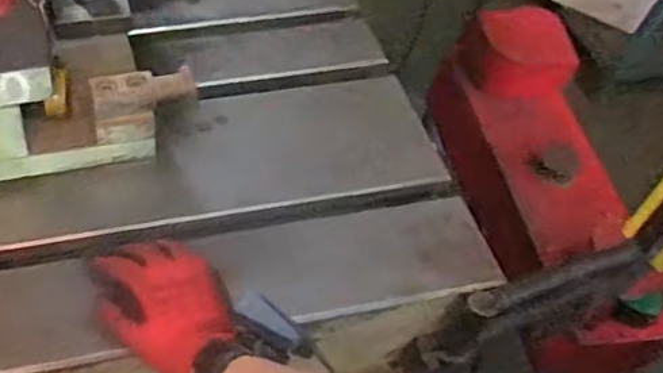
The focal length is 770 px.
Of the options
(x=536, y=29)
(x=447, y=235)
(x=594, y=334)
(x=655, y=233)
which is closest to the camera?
(x=655, y=233)

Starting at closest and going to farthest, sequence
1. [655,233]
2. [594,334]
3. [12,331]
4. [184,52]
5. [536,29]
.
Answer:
[12,331]
[655,233]
[184,52]
[594,334]
[536,29]

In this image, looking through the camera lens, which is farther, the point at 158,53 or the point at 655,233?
the point at 158,53

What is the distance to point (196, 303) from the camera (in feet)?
2.09

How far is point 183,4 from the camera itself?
35.45 inches

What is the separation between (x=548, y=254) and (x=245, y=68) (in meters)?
0.52

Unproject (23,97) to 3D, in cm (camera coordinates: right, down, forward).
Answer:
(-26.6, -7.8, 63.6)

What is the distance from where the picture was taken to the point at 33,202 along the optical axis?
71.9 cm

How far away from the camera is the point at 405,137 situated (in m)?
0.89

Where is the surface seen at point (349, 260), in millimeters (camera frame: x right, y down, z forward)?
(16, 74, 771)

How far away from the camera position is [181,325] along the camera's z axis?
0.62 metres

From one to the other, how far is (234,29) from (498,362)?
1.824 ft

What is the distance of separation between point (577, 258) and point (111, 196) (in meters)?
0.65

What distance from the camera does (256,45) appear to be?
3.041ft

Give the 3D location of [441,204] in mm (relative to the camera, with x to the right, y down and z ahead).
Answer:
(109, 20, 815)

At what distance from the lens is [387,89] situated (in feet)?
2.94

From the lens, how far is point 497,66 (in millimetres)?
1419

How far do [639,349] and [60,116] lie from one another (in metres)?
0.83

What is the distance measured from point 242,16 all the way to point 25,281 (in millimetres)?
439

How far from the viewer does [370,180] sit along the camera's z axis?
86.2 centimetres

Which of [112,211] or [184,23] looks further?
[184,23]

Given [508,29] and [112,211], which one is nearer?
[112,211]

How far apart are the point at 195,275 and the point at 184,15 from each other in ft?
1.24
